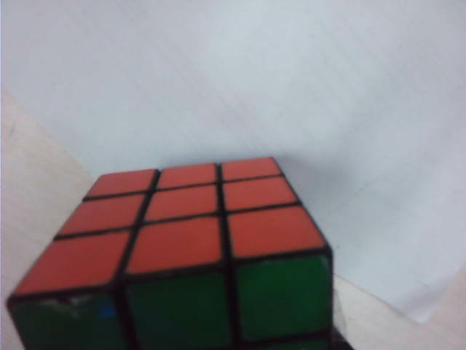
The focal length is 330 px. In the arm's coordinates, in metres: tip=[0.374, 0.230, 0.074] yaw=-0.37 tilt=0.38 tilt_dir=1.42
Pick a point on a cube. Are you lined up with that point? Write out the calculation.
Cube: pixel (207, 255)
Going straight down, the gripper lands at: (224, 250)
Offset right in the picture ≈ 0.005 m, ignoring height (the point only appears left of the landing spot because of the viewpoint)
Offset up in the picture ≈ 0.026 m
Picture right, in the arm's axes = (cos(yaw), sin(yaw)) = (cos(-0.37), sin(-0.37)) = (0.932, -0.362)
Picture up, in the arm's axes = (-sin(yaw), cos(yaw)) = (0.362, 0.932)
Move = offset right * picture right + offset up * picture up = 0.005 * (0.932, -0.362) + 0.026 * (0.362, 0.932) = (0.014, 0.022) m
Goal = tip + move = (0.374, 0.230) + (0.014, 0.022) = (0.388, 0.252) m
Length of the move = sqrt(0.014^2 + 0.022^2) = 0.026 m
Lined up (within 0.02 m)? 0.026 >= 0.02, so no
